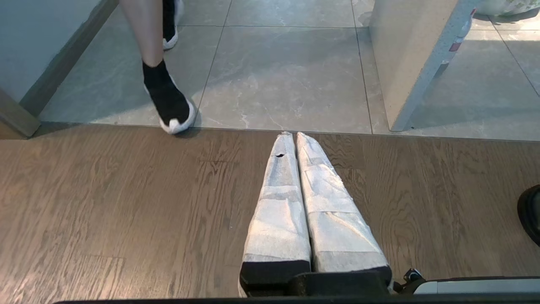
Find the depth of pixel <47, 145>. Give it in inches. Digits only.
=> 36.7
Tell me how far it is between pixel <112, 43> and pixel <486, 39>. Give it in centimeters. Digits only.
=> 165.3
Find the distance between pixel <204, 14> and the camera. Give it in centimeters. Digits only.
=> 135.5
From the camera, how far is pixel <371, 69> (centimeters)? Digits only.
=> 109.5
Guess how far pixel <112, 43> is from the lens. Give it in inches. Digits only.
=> 49.1
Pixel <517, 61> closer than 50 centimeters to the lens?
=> nope
